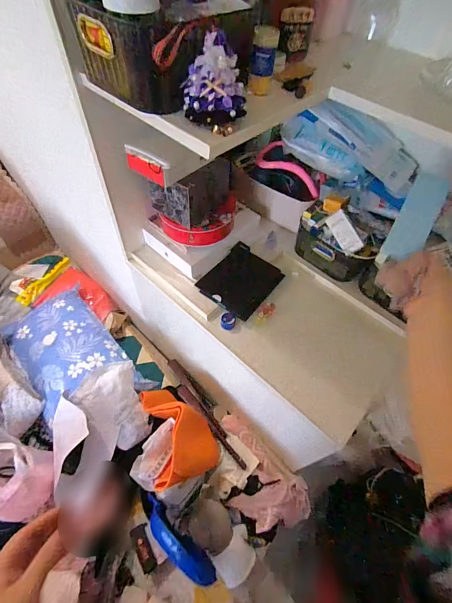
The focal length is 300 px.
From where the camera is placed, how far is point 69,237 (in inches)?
54.66

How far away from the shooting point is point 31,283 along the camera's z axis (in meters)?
1.193

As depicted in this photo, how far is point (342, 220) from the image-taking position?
2.330 ft

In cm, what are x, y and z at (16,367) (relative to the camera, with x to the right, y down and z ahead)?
(-65.7, 20.6, 95.3)

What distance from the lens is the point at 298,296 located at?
0.789 m

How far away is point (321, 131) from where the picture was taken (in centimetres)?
73.5

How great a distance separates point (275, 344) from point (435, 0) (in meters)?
0.715

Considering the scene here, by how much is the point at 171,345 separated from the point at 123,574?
63.4 centimetres

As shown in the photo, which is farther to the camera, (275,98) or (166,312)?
(166,312)

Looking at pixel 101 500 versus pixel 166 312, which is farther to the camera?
pixel 166 312

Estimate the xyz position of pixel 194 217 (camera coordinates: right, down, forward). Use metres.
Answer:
(-0.070, -0.189, 0.681)

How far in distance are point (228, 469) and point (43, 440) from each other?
587 mm

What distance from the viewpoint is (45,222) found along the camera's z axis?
1.319m

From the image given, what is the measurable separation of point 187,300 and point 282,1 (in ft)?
1.913

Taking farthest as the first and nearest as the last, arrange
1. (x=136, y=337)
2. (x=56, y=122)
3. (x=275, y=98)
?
(x=56, y=122)
(x=136, y=337)
(x=275, y=98)

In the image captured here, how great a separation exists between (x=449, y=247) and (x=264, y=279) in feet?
1.351

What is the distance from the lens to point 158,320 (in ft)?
3.573

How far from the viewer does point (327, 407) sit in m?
0.648

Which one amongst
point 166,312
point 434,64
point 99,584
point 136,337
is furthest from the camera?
point 136,337

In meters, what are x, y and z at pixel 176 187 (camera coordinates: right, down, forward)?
(-0.101, -0.233, 0.621)

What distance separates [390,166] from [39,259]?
1.383m

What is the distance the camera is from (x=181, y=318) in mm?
1064

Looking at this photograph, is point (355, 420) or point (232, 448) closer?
point (355, 420)
